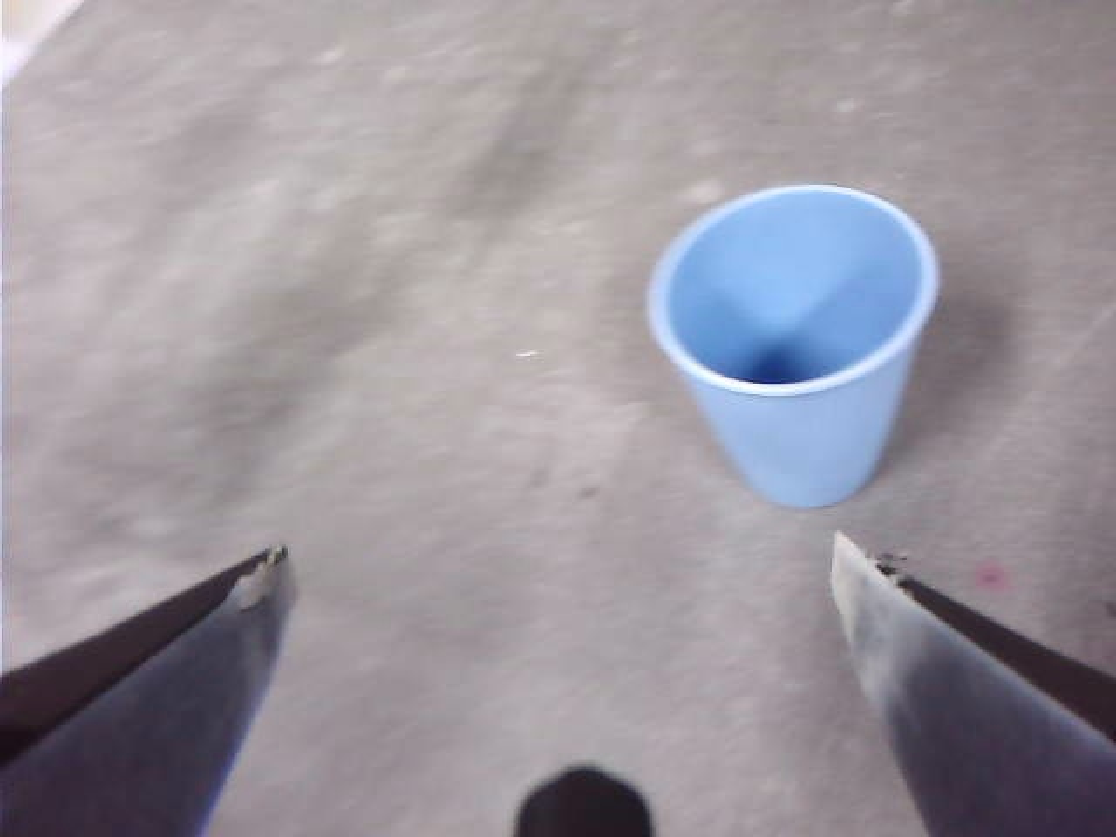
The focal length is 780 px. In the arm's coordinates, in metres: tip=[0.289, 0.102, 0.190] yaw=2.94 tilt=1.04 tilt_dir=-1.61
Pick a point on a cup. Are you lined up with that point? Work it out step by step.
Cup: pixel (794, 340)
Going straight down, the gripper lands at: (700, 795)
Error right in the picture ≈ 0.058 m
Error up in the picture ≈ 0.157 m
Picture right, in the arm's axes = (cos(yaw), sin(yaw)) = (cos(2.94), sin(2.94)) = (-0.980, 0.200)
Picture up, in the arm's axes = (-sin(yaw), cos(yaw)) = (-0.200, -0.980)
Move = error right × picture right + error up × picture up = 0.058 × (-0.980, 0.200) + 0.157 × (-0.200, -0.980) = (-0.088, -0.142) m
New position = tip + move = (0.289, 0.102) + (-0.088, -0.142) = (0.201, -0.040) m
Distance to move = √((-0.088)² + (-0.142)²) = 0.167 m
Lined up (within 0.02 m)? 0.167 ≥ 0.02, so no
